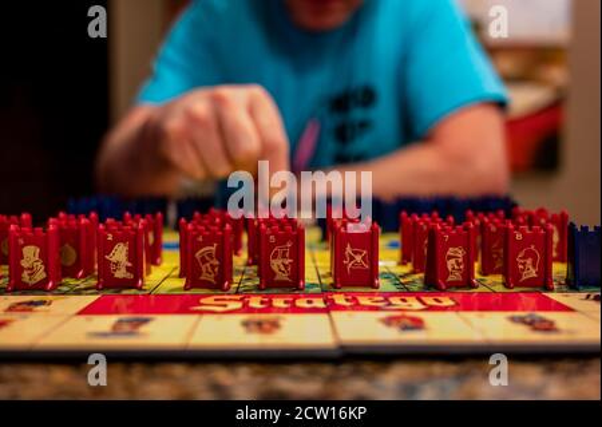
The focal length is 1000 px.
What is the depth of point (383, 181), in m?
0.594
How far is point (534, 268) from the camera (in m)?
0.394
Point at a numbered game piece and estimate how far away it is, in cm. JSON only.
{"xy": [355, 254], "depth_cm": 39.7}
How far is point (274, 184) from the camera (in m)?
0.522
